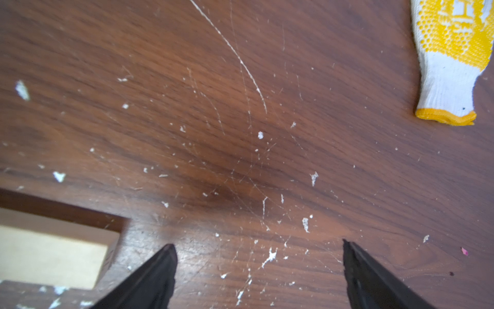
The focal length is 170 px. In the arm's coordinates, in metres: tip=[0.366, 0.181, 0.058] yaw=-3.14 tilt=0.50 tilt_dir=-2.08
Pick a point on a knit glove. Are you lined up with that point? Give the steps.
Knit glove: pixel (453, 25)
Going straight down, the gripper lands at: (243, 227)
Error right in the image ≈ 0.199 m
Error up in the image ≈ 0.167 m
Image right, in the arm's axes = (cos(yaw), sin(yaw)) = (cos(-3.14), sin(-3.14)) = (-1.000, -0.002)
Image up, in the arm's axes = (-sin(yaw), cos(yaw)) = (0.002, -1.000)
Move = error right * image right + error up * image up = 0.199 * (-1.000, -0.002) + 0.167 * (0.002, -1.000) = (-0.199, -0.167) m
Target = tip + move = (0.366, 0.181) + (-0.199, -0.167) = (0.167, 0.014) m
Length of the move = sqrt((-0.199)^2 + (-0.167)^2) = 0.260 m
Lined up (within 0.02 m)? 0.260 >= 0.02, so no
